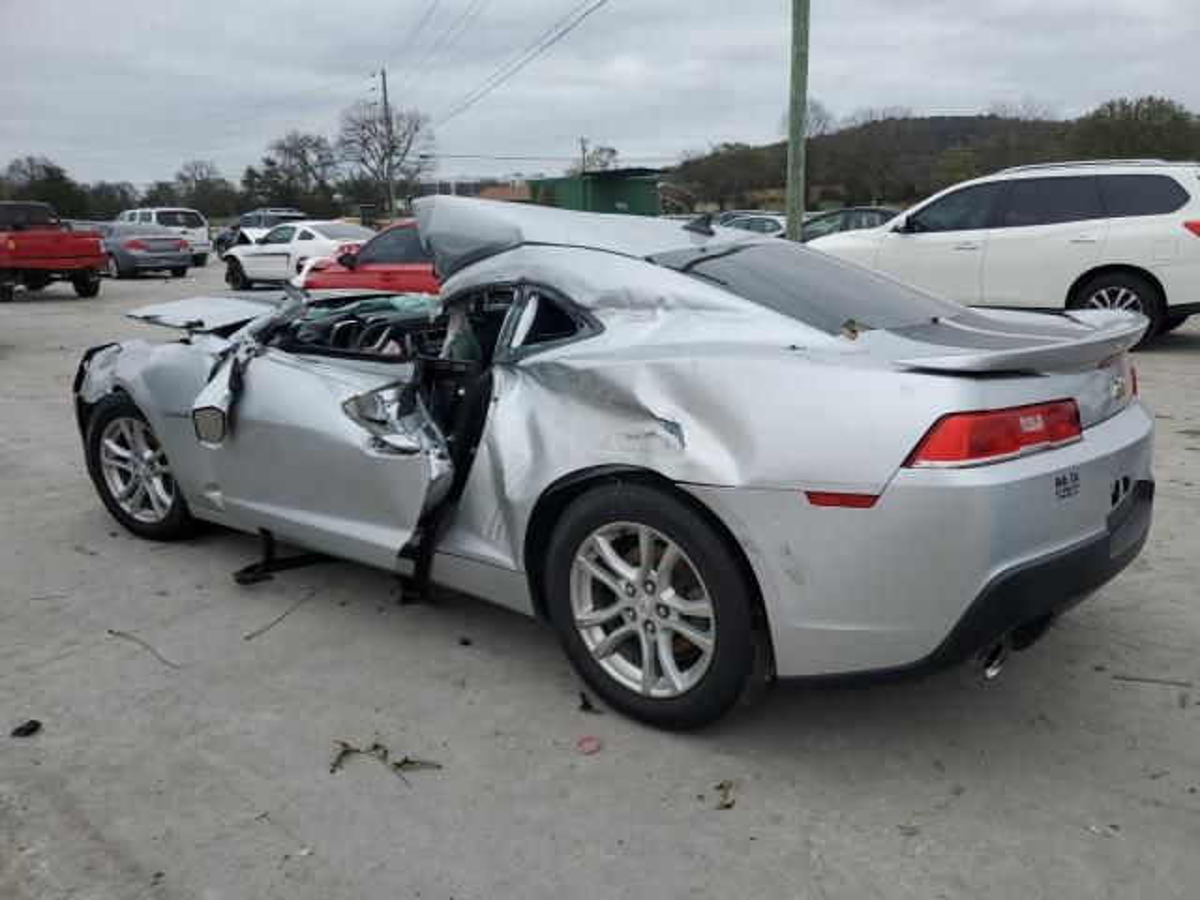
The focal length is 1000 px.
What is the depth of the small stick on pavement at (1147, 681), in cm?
323.2
